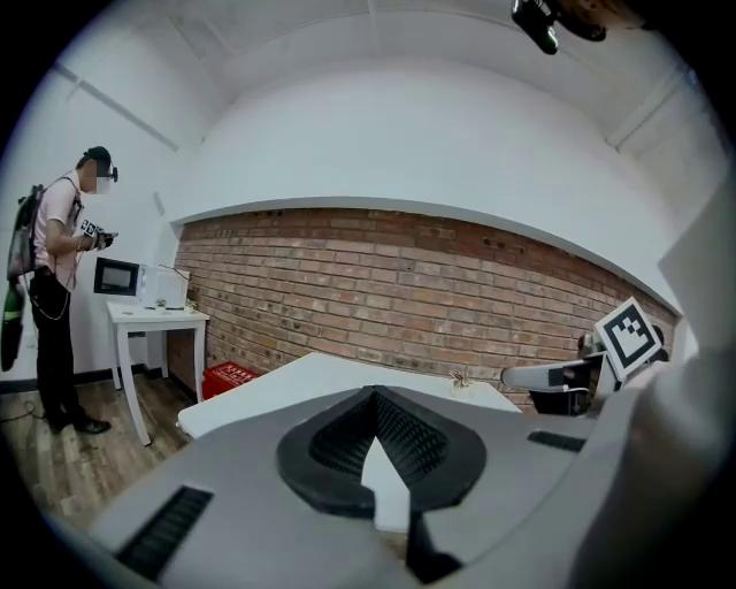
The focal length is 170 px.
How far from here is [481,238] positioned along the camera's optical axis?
27.05 inches

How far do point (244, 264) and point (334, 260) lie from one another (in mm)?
575

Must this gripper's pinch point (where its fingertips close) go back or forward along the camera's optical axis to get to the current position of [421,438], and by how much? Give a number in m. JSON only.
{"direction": "back", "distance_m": 0.047}

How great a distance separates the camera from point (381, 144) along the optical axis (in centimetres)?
64.6

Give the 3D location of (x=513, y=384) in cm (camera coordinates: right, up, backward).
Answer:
(17.6, -10.9, -16.4)

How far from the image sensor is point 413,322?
70.9 centimetres

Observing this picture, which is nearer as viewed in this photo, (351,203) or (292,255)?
(351,203)

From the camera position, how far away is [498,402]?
464 millimetres

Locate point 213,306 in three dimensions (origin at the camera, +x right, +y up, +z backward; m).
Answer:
(-1.015, -0.066, -0.896)

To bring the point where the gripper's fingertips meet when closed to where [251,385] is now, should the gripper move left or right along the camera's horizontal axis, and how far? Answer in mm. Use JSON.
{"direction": "left", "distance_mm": 318}

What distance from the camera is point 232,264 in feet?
2.929

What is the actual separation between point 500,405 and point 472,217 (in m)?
0.713

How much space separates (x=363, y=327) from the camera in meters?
0.740

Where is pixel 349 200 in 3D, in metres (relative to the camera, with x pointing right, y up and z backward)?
(-0.090, 0.408, -0.679)

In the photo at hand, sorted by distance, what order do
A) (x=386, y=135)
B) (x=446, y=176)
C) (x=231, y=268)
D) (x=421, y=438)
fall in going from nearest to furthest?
(x=421, y=438)
(x=446, y=176)
(x=386, y=135)
(x=231, y=268)

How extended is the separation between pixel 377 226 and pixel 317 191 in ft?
1.016

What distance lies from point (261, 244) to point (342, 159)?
62.1 cm

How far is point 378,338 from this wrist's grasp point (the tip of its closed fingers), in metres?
0.630

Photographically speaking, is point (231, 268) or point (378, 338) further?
point (231, 268)

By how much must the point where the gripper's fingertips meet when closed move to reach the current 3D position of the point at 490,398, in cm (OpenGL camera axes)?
(41.9, -31.0, -38.0)

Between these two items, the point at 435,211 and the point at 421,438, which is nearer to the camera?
the point at 421,438

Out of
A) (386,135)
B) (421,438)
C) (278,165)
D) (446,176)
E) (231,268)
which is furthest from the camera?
(231,268)

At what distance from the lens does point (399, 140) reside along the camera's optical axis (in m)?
0.633

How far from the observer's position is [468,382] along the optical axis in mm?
478

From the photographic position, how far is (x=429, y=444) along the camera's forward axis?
2.30 inches

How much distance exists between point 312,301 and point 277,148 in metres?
0.918

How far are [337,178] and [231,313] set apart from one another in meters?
0.935
